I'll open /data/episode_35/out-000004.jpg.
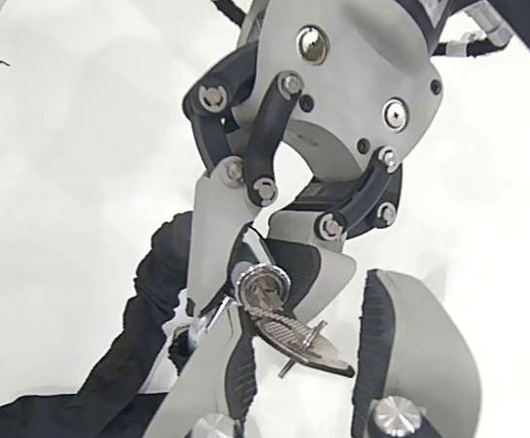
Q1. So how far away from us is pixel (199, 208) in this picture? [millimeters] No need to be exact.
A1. 170 mm

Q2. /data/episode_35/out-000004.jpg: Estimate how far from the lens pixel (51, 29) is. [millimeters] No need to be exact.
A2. 420 mm

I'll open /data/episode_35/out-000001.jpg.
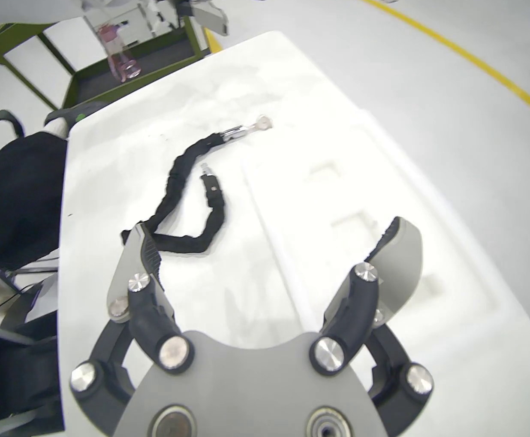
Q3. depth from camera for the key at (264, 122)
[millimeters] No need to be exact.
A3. 380 mm

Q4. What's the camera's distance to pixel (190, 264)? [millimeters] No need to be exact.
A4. 304 mm

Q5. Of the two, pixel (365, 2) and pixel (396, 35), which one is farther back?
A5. pixel (365, 2)

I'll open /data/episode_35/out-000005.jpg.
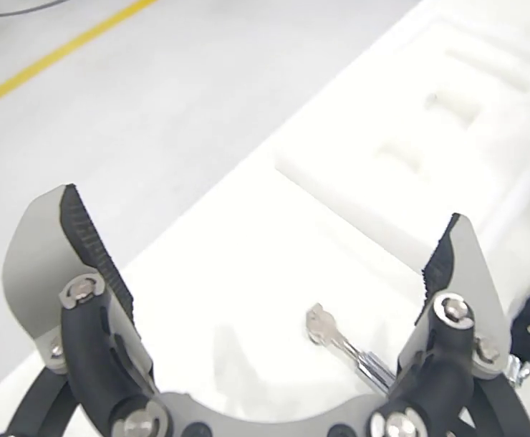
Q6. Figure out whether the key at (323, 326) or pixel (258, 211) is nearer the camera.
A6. the key at (323, 326)

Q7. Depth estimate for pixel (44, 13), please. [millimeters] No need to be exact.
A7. 1745 mm

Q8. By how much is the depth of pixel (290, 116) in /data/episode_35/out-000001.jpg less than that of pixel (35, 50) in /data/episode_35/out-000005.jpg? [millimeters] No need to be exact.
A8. 1187 mm

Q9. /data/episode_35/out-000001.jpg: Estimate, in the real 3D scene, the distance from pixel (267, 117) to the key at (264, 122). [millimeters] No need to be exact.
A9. 13 mm

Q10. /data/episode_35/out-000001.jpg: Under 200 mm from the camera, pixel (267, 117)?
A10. no

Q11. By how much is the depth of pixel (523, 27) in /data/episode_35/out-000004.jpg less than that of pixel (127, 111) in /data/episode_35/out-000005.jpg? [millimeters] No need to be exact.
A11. 1182 mm

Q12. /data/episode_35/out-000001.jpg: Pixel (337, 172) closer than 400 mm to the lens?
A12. yes

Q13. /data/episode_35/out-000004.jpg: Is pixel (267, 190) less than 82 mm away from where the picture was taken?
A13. no

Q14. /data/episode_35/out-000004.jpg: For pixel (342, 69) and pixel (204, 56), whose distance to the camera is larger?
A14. pixel (204, 56)

